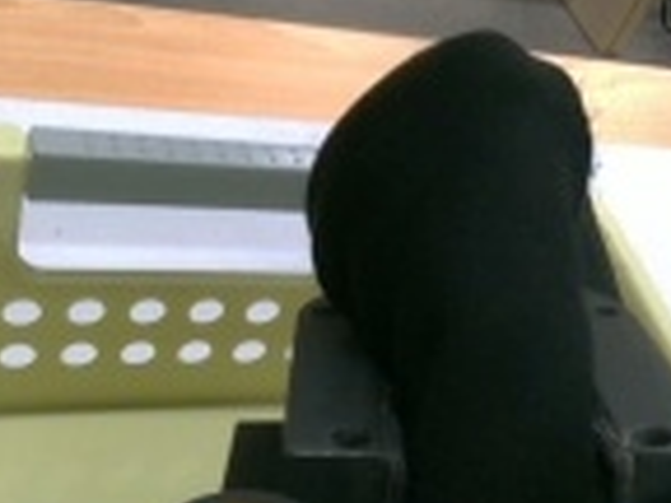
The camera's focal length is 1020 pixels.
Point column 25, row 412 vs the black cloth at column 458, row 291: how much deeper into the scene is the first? My estimate is 17.2 cm.
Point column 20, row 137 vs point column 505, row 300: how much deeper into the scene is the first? My estimate is 12.8 cm.
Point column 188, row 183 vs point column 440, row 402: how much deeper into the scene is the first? My estimate is 14.6 cm.
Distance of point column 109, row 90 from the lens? Close to 39.9 cm.
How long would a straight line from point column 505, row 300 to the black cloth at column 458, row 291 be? My estimate is 0.4 cm.
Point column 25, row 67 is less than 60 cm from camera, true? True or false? true
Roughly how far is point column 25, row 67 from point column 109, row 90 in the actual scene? The distance is about 3.2 cm.
